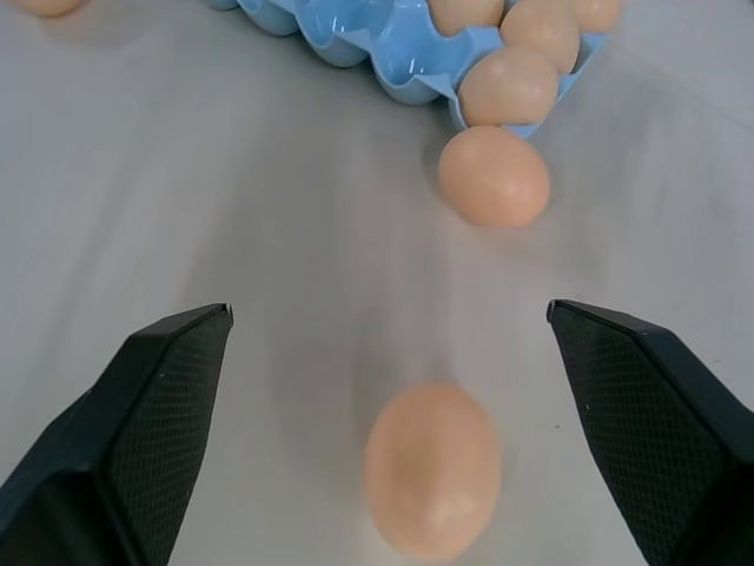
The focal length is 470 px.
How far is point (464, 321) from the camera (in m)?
0.191
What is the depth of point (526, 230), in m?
0.220
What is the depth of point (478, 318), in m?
0.192
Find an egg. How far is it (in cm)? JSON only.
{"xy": [432, 484], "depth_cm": 12.4}
